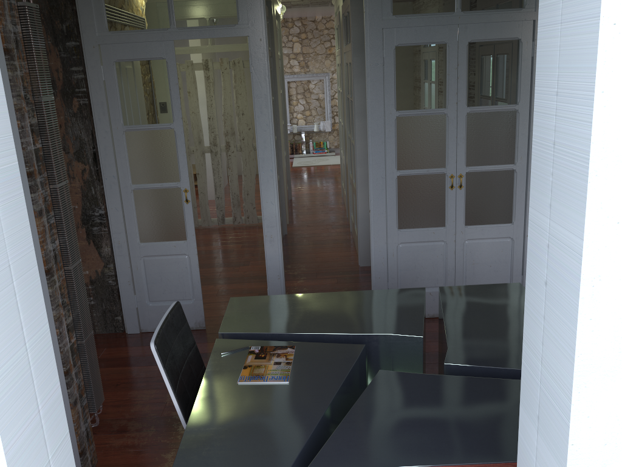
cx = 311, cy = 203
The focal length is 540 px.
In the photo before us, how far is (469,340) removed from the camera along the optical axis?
254 cm

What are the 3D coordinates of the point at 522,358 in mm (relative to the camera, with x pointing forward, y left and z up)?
(1090, -429, -314)

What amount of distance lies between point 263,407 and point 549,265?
1.51 meters

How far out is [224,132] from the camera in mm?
6709

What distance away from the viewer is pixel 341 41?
6429 millimetres

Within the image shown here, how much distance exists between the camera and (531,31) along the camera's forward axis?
12.1ft

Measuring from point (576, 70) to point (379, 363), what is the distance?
214 centimetres

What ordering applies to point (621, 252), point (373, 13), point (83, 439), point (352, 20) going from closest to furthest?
point (621, 252) → point (83, 439) → point (373, 13) → point (352, 20)

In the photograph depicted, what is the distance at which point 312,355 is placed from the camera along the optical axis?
2.49 m

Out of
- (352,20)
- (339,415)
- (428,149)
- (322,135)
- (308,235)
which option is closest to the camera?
(339,415)

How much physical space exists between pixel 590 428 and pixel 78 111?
12.1ft

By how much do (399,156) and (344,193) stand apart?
12.0ft

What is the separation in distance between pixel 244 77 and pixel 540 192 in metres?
5.91

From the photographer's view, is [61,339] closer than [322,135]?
Yes

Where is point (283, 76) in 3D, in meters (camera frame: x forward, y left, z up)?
(7.80, 0.40, 1.83)

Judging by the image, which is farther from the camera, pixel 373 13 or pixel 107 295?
pixel 107 295

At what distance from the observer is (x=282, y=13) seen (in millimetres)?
7719

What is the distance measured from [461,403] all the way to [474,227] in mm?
2136

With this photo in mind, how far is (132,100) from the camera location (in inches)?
150

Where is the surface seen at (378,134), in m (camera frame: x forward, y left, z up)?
(3.85, -0.48, 0.49)

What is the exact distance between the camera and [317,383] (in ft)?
7.45

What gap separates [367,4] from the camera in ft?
11.9

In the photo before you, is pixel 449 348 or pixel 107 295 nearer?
pixel 449 348
